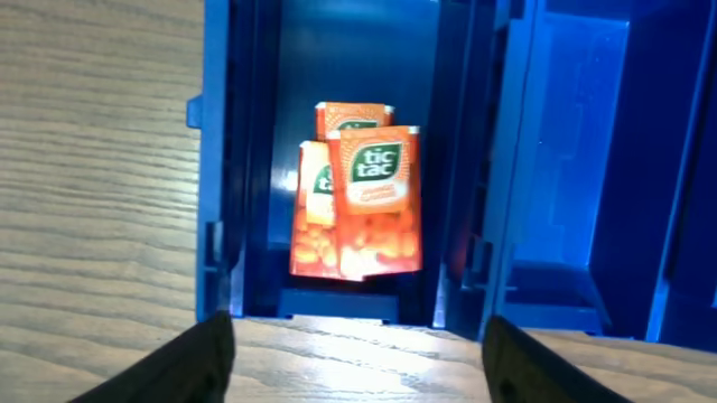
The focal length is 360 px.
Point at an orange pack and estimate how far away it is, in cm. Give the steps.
Pixel: (374, 152)
Endpoints: (372, 129), (383, 273)
Apparent span = √((383 − 372)² + (273 − 129)²) = 144 px
Actual span ≈ 6.5 cm
Depth = focal length × actual span / apparent span = 360 × 6.5 / 144 = 16.2 cm
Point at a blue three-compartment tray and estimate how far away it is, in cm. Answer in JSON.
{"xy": [553, 91], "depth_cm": 19.6}
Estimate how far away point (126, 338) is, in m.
0.201
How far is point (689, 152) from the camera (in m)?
0.155
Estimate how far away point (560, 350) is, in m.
0.216
